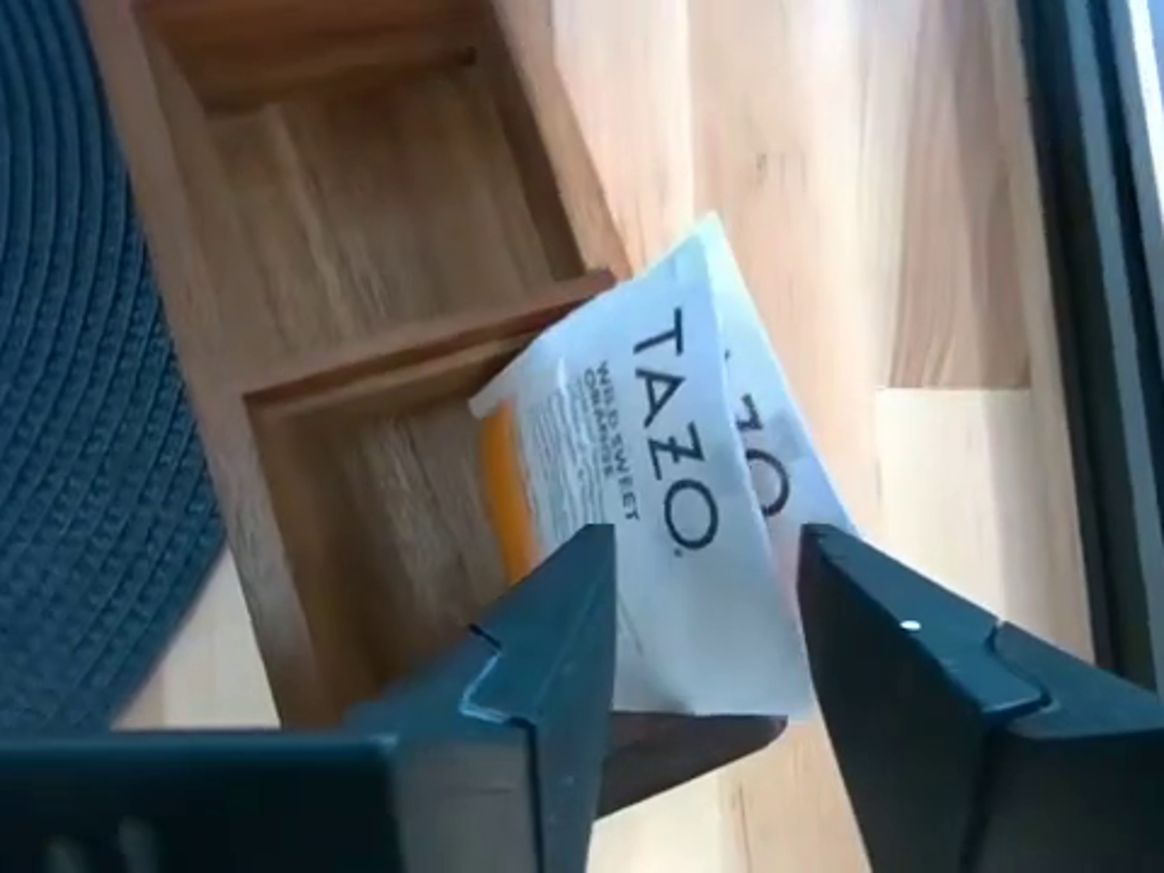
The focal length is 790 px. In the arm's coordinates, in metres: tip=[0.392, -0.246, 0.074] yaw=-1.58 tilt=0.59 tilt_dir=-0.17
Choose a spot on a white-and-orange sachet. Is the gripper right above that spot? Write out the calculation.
White-and-orange sachet: pixel (651, 495)
Going straight down, the gripper lands at: (723, 570)
Error right in the picture ~ -0.010 m
Error up in the picture ~ 0.011 m
Picture right, in the arm's axes = (cos(yaw), sin(yaw)) = (cos(-1.58), sin(-1.58)) = (-0.009, -1.000)
Picture up, in the arm's axes = (-sin(yaw), cos(yaw)) = (1.000, -0.009)
Move = error right * picture right + error up * picture up = -0.010 * (-0.009, -1.000) + 0.011 * (1.000, -0.009) = (0.011, 0.010) m
Goal = tip + move = (0.392, -0.246) + (0.011, 0.010) = (0.403, -0.236) m
Distance to move = sqrt(0.011**2 + 0.010**2) = 0.015 m
Lined up (within 0.02 m)? 0.015 < 0.02, so yes
